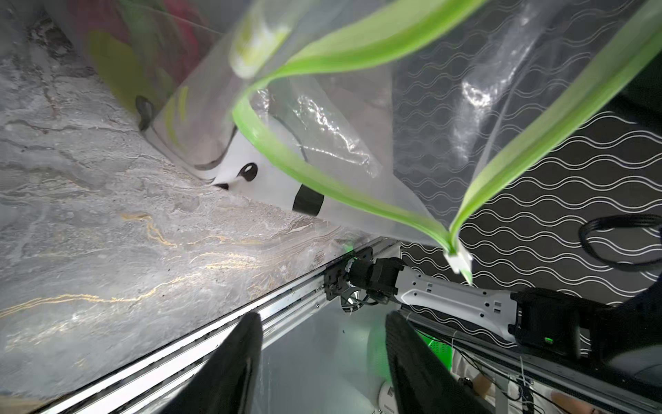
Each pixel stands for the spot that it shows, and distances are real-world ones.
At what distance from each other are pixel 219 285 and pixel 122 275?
120mm

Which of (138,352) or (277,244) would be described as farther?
(277,244)

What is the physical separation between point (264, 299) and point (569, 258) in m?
0.70

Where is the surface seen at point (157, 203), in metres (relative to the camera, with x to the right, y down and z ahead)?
(-0.218, 0.009, 0.298)

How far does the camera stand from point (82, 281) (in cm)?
25.1

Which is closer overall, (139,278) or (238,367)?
(238,367)

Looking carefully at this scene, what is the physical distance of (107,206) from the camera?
0.26 meters

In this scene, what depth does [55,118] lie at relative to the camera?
0.23m

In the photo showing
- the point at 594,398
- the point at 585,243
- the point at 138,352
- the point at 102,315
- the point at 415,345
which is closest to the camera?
the point at 415,345

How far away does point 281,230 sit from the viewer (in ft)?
1.44

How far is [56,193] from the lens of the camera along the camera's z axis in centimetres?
23.5

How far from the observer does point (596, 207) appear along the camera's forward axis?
50.9cm

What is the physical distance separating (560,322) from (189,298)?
52.5 centimetres

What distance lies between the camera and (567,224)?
0.55 m

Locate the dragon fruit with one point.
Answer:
[190,32]

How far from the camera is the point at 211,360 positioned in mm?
69

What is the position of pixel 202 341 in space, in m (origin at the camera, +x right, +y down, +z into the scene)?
(-0.184, 0.203, 0.344)

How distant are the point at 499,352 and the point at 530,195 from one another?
0.36 metres
